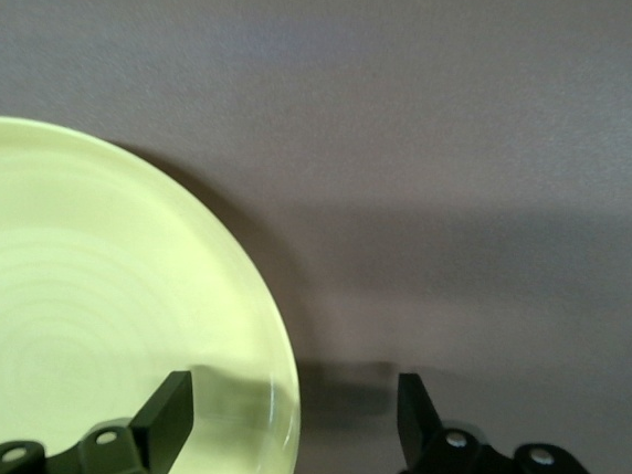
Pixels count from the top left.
> Compute the depth of the point at (338, 169) in camera coordinates.
Roughly 14.5 centimetres.
> For this image, determine the depth of the point at (567, 362).
Roughly 15.0 centimetres.
> From where this photo was taken, how far away is the point at (413, 333)?
Roughly 15.1 centimetres.
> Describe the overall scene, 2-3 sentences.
The view is of a mostly empty, smooth grey surface with soft shadows across it. A shiny yellow-green plate with faint concentric rings is partly visible on the left. The black fingers of the gripper are open at the bottom, one overlapping the plate and the other over the bare surface.
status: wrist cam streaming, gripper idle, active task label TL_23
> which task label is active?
TL_23
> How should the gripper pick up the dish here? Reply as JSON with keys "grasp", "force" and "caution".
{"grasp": "pinch the rim with one finger on each side of the edge", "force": "gentle but firm", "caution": "the surface looks glossy and may slip, so keep it level and lift slowly"}
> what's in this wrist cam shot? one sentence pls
A round yellow-green plate, cut off by the left edge, sits on a plain grey surface with two black gripper fingers at the bottom of the frame.
> What's the range from the camera to the yellow plate near (93, 311)?
Roughly 15.1 centimetres.
